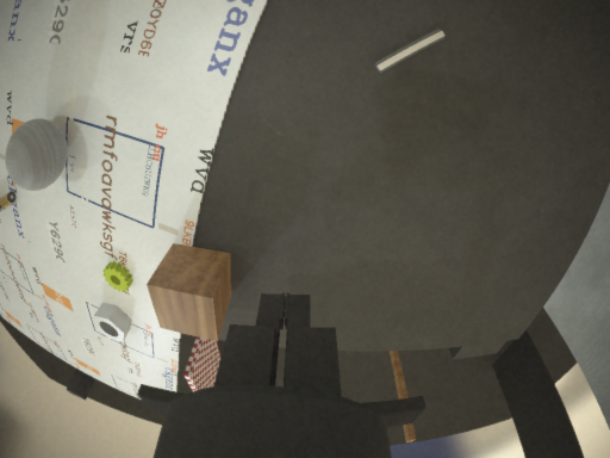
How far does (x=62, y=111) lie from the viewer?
111 millimetres

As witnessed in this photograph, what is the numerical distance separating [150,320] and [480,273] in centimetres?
26.6

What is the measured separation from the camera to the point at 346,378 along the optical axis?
6.290 feet

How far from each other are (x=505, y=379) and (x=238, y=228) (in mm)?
2696

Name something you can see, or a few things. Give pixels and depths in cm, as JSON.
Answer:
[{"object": "block", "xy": [192, 290], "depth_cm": 13.0}, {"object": "battery", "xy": [7, 199], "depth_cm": 13.1}, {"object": "gear", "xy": [120, 273], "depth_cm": 16.6}, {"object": "nut", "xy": [114, 319], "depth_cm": 18.9}, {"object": "ball", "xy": [36, 154], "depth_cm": 9.1}]

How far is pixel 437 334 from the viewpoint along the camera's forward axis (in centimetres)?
20.7

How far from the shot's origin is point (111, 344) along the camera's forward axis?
23.7 centimetres

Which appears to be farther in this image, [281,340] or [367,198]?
[281,340]

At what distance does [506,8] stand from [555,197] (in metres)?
0.13

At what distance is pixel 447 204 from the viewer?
0.14 m

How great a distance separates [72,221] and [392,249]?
0.736ft

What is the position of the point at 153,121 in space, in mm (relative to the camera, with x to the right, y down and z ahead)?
(-78, -55, 119)

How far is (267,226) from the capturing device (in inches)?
6.03

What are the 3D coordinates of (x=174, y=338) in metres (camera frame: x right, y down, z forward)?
(-0.116, 0.097, 0.215)

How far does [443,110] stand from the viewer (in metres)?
0.12

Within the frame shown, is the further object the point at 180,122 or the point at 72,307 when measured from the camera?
the point at 72,307

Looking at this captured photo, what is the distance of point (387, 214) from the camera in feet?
0.48

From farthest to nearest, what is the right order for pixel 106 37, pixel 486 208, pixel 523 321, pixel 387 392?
pixel 387 392 > pixel 523 321 > pixel 486 208 > pixel 106 37
